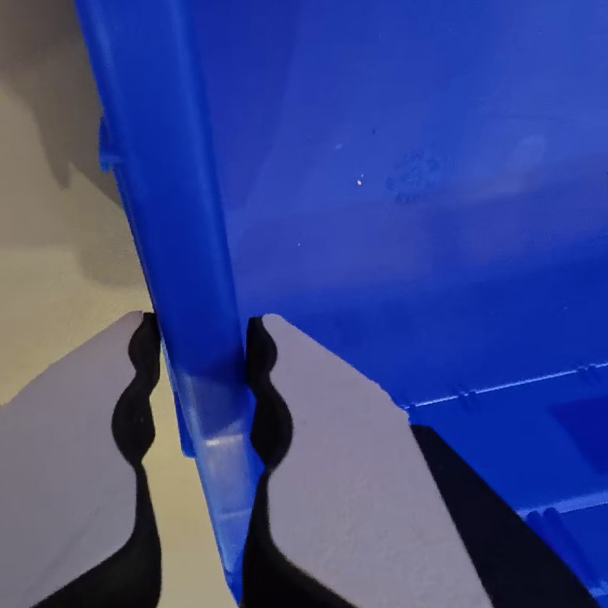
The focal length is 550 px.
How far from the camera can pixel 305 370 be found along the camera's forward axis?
10.7cm

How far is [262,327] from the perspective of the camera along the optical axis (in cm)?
11.9

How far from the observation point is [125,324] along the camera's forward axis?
11.3 cm

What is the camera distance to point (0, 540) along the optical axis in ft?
0.205

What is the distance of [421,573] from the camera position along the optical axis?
0.228 ft

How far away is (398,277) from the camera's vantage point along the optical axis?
0.183 m

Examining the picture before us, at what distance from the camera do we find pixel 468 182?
172mm

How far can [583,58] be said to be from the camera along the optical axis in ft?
0.536
